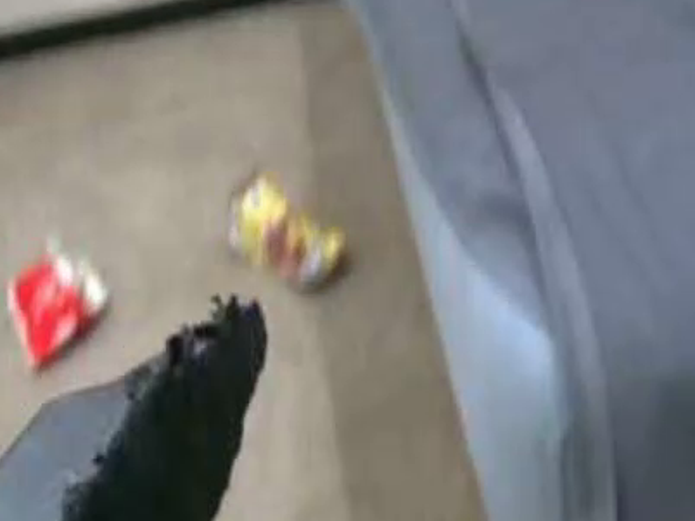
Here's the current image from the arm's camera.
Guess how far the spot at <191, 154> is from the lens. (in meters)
1.400 m, roughly.

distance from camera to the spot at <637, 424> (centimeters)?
34.7 cm or so.

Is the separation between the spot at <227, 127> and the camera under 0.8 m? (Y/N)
N

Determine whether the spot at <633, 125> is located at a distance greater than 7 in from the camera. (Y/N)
Y

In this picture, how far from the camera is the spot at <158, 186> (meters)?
Roughly 1.341 m.

